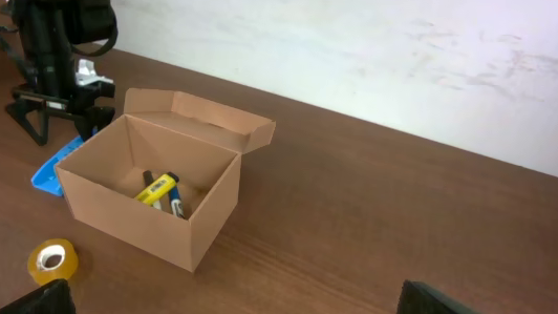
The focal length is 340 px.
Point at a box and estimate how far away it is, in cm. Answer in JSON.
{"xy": [185, 135], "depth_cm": 47.5}
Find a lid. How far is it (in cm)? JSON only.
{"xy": [201, 116], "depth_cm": 60.0}
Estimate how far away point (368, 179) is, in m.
0.582
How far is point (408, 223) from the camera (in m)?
0.512
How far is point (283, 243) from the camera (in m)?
0.472
